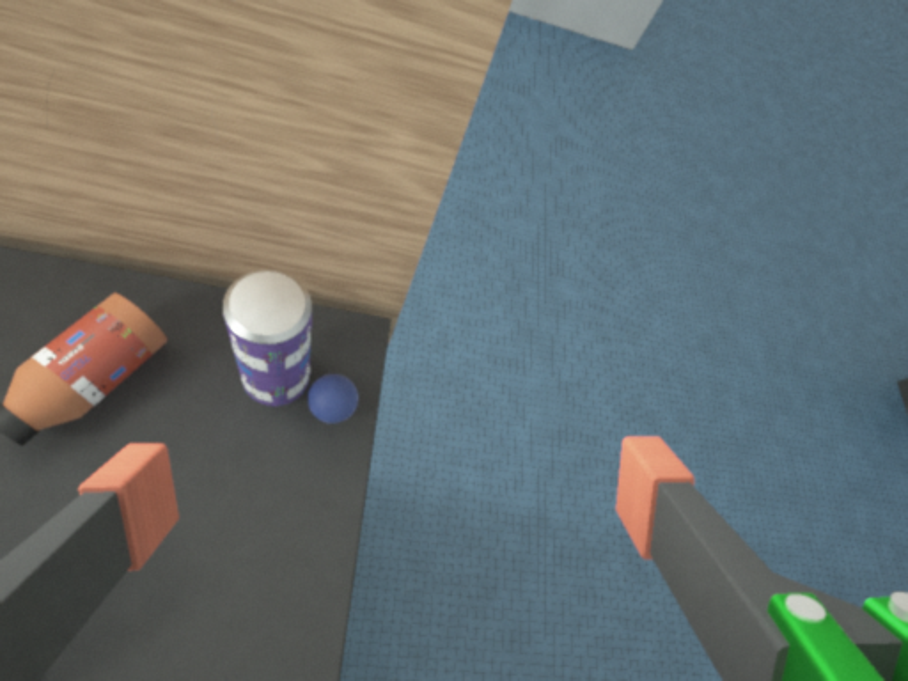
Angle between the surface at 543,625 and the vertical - 90 deg
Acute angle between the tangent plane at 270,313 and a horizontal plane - 0 deg
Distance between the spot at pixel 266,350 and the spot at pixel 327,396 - 4 in
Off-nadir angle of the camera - 29 deg
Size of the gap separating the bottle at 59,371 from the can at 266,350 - 2 in
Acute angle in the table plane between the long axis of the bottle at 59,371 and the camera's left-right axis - 57 deg
